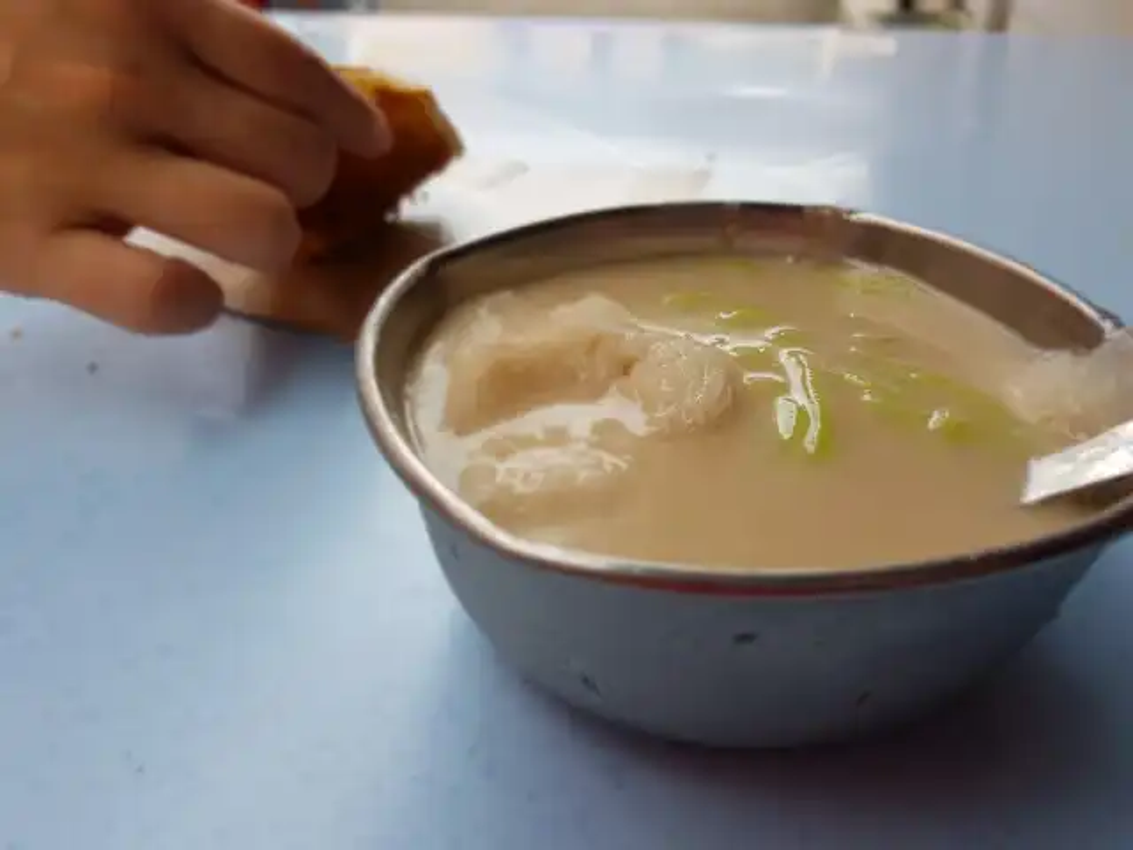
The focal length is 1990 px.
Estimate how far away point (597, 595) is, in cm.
27.7
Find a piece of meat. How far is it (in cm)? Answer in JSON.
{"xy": [535, 360], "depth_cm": 33.7}
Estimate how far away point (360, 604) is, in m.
0.343
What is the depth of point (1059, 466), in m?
0.311
